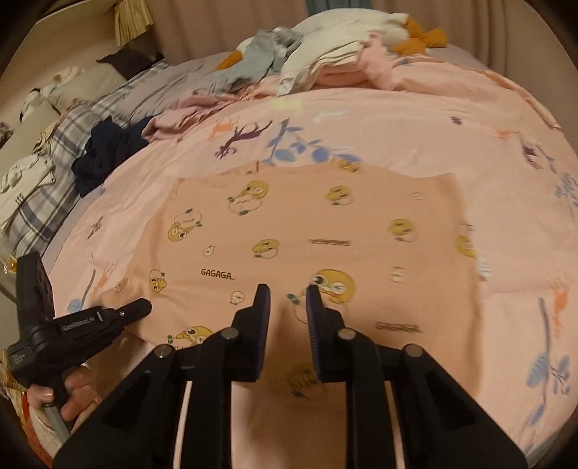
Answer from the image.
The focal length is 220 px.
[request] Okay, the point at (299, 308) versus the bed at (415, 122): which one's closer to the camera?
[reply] point at (299, 308)
